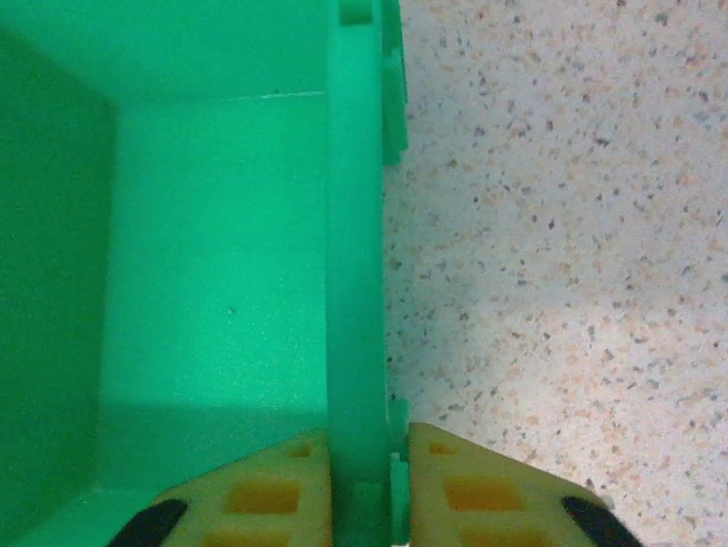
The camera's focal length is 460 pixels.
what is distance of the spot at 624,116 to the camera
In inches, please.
6.1
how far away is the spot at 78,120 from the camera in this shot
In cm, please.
16.0
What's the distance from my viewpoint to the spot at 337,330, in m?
0.081
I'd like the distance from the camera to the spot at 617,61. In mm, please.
156
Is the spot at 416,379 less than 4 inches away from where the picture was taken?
No
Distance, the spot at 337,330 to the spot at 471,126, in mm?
109
